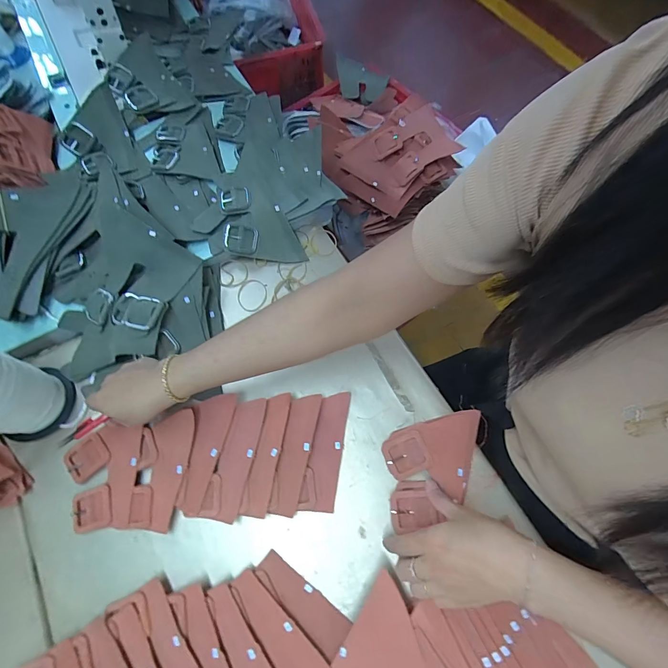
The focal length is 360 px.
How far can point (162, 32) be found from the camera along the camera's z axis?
70.4cm

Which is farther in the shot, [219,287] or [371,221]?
[371,221]

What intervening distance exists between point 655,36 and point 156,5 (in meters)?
0.876

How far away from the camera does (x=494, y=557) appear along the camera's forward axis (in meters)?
0.306

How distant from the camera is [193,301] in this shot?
0.496m

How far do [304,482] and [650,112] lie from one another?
0.430 m

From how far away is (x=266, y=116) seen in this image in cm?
62.1

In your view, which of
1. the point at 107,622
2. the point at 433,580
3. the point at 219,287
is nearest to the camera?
the point at 433,580

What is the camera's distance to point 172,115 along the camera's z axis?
61.1 cm

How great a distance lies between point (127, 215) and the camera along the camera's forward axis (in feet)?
1.584

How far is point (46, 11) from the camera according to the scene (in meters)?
0.761

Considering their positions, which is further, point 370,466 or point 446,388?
point 446,388

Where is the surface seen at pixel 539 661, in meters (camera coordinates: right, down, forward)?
(0.204, 0.325, 0.356)

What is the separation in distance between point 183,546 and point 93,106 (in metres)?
0.670

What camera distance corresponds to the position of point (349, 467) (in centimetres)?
44.7

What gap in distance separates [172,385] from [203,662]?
0.930ft

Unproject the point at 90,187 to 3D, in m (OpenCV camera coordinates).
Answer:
(-0.360, -0.217, 0.532)

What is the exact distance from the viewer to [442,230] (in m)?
0.260

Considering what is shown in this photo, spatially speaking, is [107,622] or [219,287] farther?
[219,287]

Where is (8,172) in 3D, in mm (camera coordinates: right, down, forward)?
(-468, -232, 517)

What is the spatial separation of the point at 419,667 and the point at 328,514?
161mm

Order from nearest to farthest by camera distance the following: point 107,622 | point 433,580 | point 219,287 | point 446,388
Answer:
point 433,580 → point 107,622 → point 219,287 → point 446,388

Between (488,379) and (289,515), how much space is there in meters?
0.369
